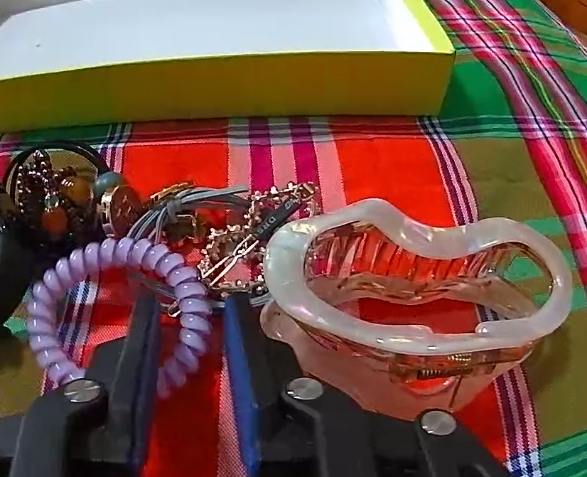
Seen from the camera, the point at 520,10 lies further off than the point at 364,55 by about 10 centimeters.
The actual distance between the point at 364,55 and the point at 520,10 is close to 20 centimeters.
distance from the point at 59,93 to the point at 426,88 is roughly 16 centimeters
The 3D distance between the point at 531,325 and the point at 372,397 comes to 5 centimeters.
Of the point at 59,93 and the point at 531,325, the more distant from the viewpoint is the point at 59,93.
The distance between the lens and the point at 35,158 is 13 centimeters.
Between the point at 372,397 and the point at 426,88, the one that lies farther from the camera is the point at 426,88.
